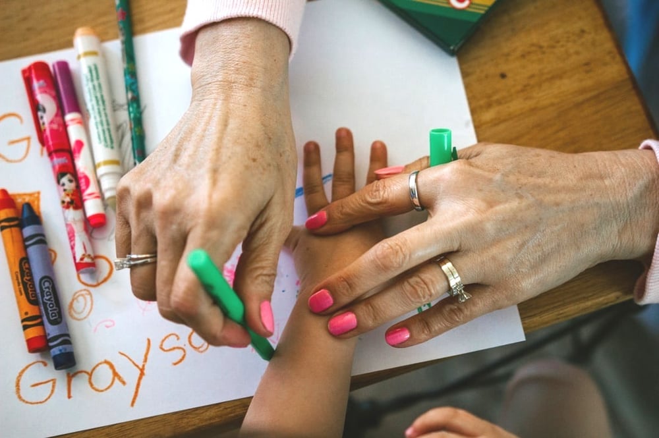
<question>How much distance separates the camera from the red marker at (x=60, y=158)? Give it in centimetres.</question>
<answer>42.7 cm</answer>
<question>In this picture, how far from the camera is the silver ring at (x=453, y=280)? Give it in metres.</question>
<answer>0.367 m</answer>
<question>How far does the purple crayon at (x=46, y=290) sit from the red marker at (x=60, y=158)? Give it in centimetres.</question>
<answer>8.3 cm</answer>
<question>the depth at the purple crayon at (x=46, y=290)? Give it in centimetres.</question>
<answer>40.7 cm</answer>
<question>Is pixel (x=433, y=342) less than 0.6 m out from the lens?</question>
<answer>yep</answer>
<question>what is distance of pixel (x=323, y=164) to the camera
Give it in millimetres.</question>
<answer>435 mm</answer>
